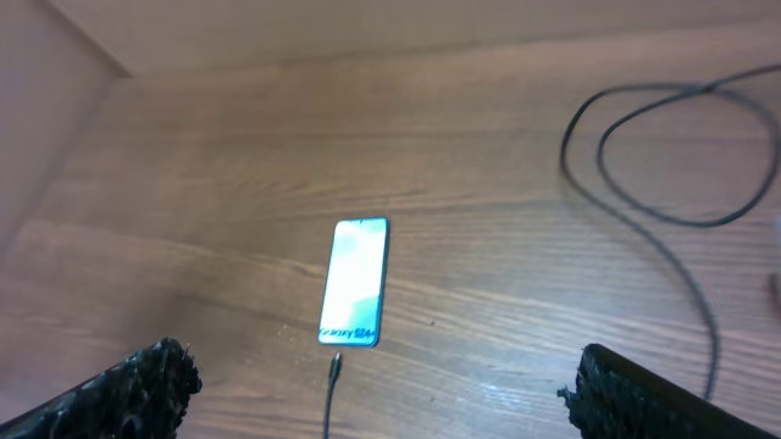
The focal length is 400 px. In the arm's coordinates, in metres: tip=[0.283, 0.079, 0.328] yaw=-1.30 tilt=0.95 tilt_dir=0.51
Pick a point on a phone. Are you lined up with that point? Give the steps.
Phone: at (359, 250)
Going straight down, the gripper lands at: (496, 408)
Error right in the image ≈ -0.149 m
Error up in the image ≈ 0.180 m
Image right, in the arm's axes = (cos(yaw), sin(yaw)) = (cos(-1.30), sin(-1.30)) = (0.267, -0.964)
Image up, in the arm's axes = (-sin(yaw), cos(yaw)) = (0.964, 0.267)
Move = error right × image right + error up × image up = -0.149 × (0.267, -0.964) + 0.180 × (0.964, 0.267) = (0.134, 0.192) m
Target = tip + move = (0.283, 0.079) + (0.134, 0.192) = (0.417, 0.271) m
Distance to move = √(0.134² + 0.192²) = 0.234 m
Lined up (within 0.02 m)? 0.234 ≥ 0.02, so no
